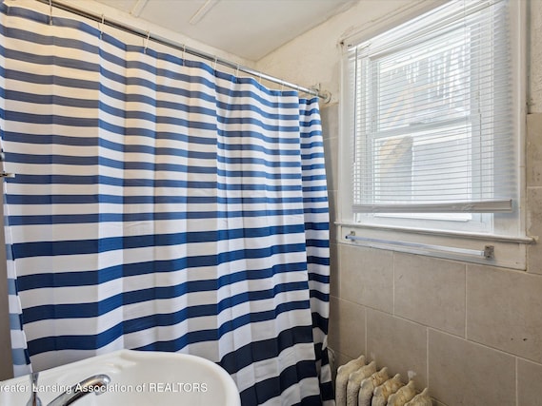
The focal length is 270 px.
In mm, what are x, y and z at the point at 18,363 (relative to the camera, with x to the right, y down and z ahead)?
(-722, 461, 768)

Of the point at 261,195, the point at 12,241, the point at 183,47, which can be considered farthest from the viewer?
the point at 261,195

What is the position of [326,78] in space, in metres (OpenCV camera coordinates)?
(0.30, -0.69, 1.51)

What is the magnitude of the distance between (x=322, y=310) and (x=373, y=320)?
0.26m

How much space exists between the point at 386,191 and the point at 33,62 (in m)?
1.35

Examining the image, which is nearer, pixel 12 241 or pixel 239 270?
pixel 12 241

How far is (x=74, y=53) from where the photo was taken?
818 millimetres

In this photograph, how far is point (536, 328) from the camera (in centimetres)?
87

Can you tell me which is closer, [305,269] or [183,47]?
[183,47]

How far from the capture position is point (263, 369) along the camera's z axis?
1.25 m

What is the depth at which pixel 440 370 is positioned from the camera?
1074 millimetres

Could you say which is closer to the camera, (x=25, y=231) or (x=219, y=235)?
(x=25, y=231)

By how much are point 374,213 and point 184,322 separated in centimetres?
95

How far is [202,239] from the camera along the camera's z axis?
1079 mm

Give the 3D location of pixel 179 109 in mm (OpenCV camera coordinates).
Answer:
(-348, -354, 1031)

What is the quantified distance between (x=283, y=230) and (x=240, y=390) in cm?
72

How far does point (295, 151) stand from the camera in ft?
4.63

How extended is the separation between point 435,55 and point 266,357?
58.3 inches

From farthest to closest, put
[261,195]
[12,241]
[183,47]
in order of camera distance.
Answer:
[261,195], [183,47], [12,241]

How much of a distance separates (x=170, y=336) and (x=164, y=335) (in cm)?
2

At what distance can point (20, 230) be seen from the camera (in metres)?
0.77

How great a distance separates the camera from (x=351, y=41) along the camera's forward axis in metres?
1.36

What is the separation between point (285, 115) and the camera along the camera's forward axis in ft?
4.61
